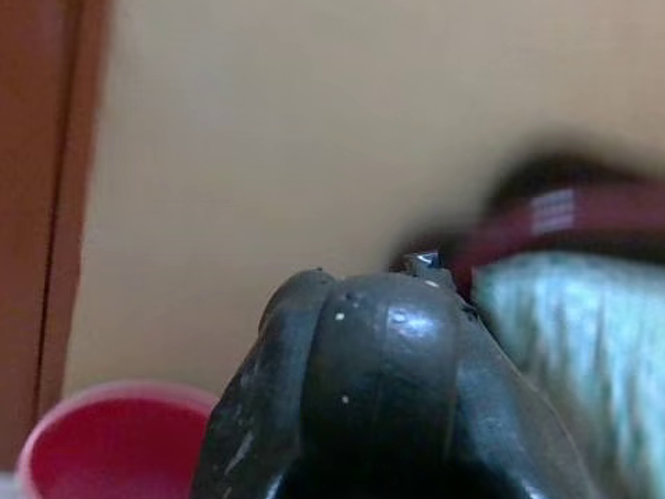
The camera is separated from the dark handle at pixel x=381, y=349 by 5.8 centimetres.
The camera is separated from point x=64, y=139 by 65.9 centimetres.
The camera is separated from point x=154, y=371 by 85.7 centimetres.
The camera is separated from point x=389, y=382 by 5.7 centimetres.
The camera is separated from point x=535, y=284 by 66.6 centimetres.
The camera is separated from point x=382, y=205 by 80.5 centimetres.
